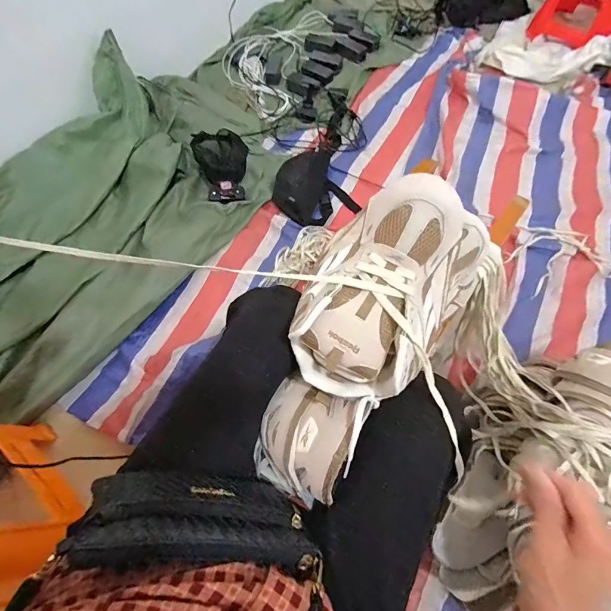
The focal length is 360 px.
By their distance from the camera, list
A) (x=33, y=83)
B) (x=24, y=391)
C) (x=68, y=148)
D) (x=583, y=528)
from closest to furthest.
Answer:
(x=583, y=528), (x=24, y=391), (x=33, y=83), (x=68, y=148)

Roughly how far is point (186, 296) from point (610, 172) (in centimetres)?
132.9

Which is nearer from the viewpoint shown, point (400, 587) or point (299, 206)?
point (400, 587)

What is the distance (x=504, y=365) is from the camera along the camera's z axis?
642 mm

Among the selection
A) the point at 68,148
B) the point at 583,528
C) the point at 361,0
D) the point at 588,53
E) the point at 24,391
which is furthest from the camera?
the point at 361,0

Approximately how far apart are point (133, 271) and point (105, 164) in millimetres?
463

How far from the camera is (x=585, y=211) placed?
1.036 m

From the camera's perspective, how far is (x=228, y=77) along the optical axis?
1.356 m

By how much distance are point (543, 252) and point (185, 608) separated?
3.567 ft

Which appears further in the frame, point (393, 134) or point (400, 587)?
point (393, 134)

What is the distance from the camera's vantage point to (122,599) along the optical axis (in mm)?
265

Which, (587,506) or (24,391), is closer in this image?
(587,506)

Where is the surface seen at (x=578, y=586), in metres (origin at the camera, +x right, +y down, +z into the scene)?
(0.193, 0.199, 0.253)

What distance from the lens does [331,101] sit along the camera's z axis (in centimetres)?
126.3

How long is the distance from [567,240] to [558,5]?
3.322 ft

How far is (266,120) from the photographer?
4.102 ft

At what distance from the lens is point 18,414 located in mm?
802

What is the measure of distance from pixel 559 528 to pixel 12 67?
129.5cm

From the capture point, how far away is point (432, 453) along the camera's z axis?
434mm

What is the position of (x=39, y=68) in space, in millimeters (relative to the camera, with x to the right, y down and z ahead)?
(-692, -615, 930)

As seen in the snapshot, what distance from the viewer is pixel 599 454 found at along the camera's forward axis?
0.479 metres

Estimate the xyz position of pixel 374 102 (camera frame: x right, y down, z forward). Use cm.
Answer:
(24.7, -72.7, 128.5)

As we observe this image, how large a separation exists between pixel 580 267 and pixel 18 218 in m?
1.610
